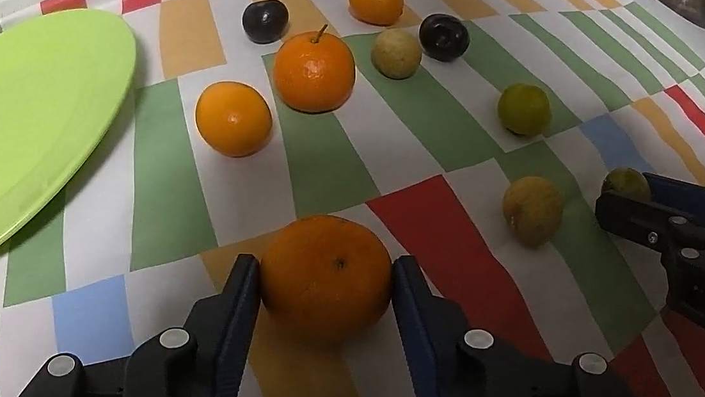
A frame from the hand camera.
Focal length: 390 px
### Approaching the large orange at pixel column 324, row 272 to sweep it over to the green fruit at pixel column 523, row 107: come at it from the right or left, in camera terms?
Left

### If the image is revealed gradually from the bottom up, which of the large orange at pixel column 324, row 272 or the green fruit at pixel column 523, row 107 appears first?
The large orange

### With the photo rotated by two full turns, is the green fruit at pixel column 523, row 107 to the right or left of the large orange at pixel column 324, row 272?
Right

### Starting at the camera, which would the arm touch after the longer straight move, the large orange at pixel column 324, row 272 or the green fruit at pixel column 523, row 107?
The green fruit

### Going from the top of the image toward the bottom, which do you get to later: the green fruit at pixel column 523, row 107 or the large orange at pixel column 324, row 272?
The large orange

